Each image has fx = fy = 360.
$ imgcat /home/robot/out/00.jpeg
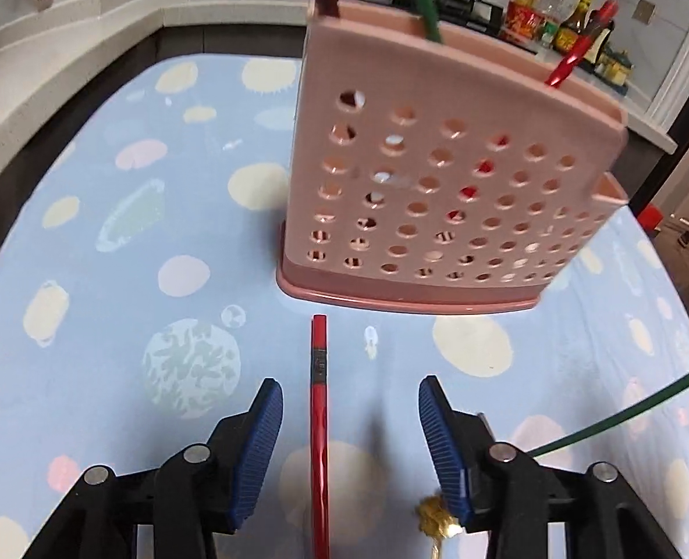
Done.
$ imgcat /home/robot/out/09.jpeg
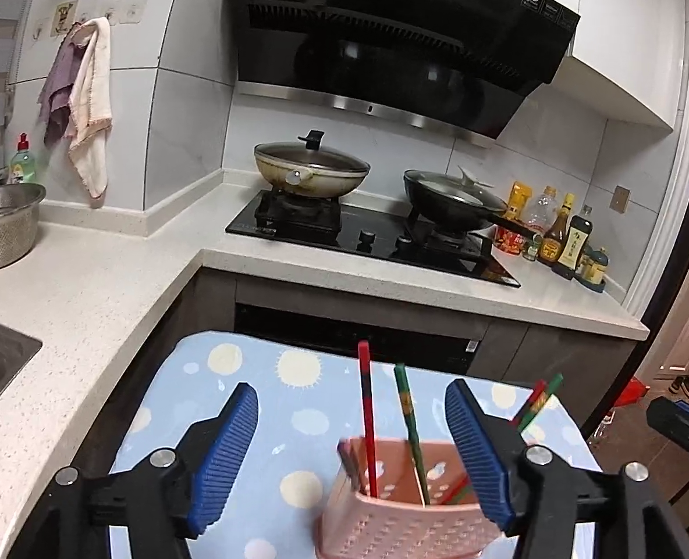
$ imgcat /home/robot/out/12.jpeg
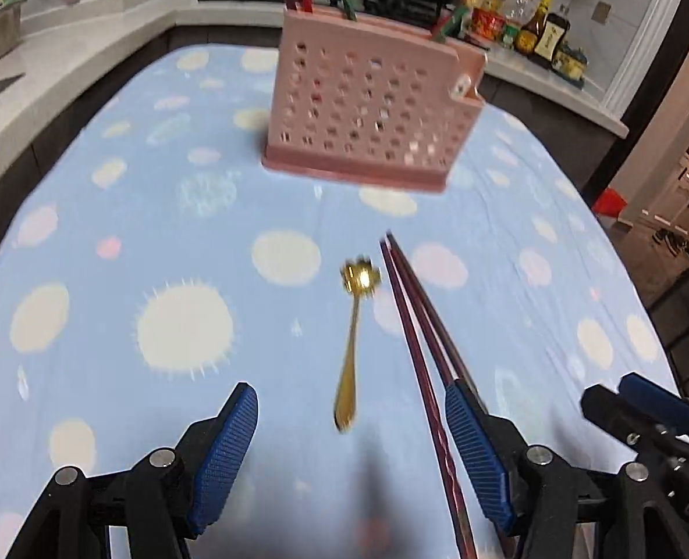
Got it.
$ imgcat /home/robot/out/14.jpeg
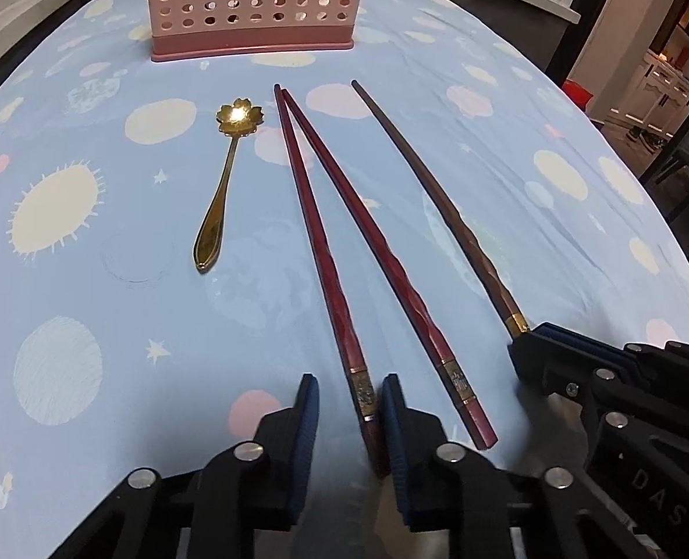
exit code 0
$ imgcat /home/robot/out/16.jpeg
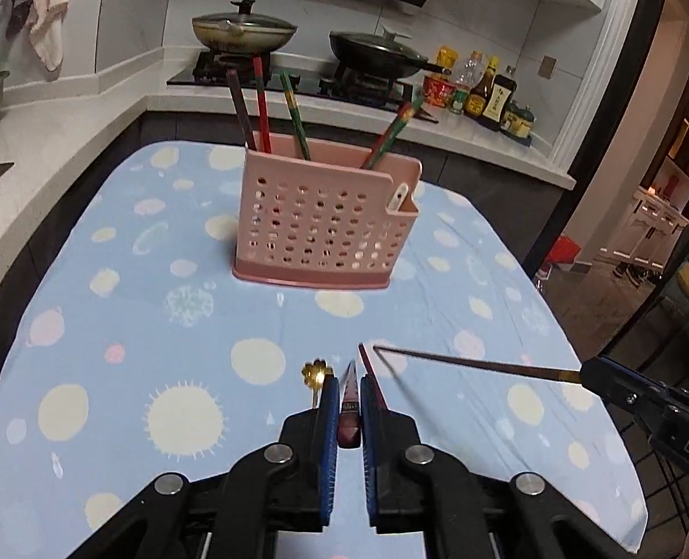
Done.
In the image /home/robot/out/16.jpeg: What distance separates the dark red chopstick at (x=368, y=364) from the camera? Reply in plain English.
The distance from the camera to the dark red chopstick at (x=368, y=364) is 333 millimetres.
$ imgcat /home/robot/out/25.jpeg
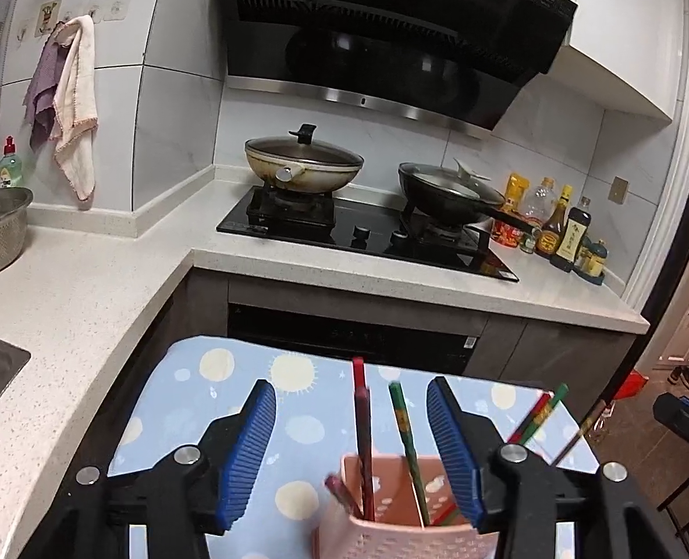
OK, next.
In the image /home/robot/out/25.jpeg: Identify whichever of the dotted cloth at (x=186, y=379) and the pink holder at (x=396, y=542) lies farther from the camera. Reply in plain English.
Depth comparison of the dotted cloth at (x=186, y=379) and the pink holder at (x=396, y=542): the farther is the dotted cloth.
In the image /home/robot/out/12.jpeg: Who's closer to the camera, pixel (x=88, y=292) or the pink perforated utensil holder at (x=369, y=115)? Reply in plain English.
Pixel (x=88, y=292) and the pink perforated utensil holder at (x=369, y=115) differ in depth, and the closer of them is pixel (x=88, y=292).
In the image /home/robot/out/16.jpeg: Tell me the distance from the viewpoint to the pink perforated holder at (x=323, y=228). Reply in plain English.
The depth of the pink perforated holder at (x=323, y=228) is 352 millimetres.
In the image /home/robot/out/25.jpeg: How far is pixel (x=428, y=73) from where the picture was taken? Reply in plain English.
The distance between the lens and pixel (x=428, y=73) is 933 millimetres.
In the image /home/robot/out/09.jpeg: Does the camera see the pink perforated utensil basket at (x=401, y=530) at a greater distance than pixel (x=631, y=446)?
no
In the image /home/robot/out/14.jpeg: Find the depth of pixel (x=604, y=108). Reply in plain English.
Pixel (x=604, y=108) is at a depth of 1836 millimetres.
